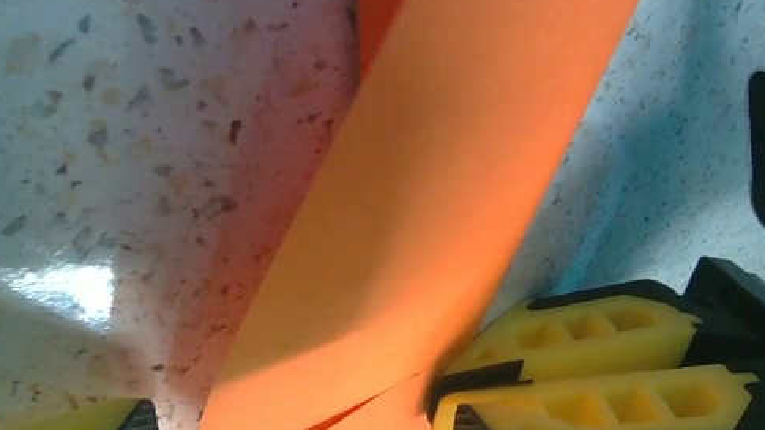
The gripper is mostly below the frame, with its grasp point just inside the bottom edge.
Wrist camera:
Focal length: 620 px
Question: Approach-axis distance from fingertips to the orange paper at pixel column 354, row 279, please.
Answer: roughly 24 millimetres

